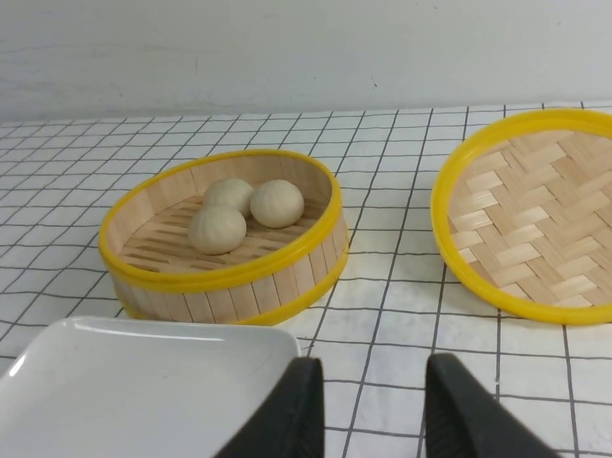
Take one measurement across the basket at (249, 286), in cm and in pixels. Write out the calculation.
Actual span ≈ 22.3 cm
Opposite edges: (99, 237), (347, 237)
Apparent span = 347 − 99 = 248 px
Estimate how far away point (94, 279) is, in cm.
58.9
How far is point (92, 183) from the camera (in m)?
0.76
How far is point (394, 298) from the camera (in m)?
0.50
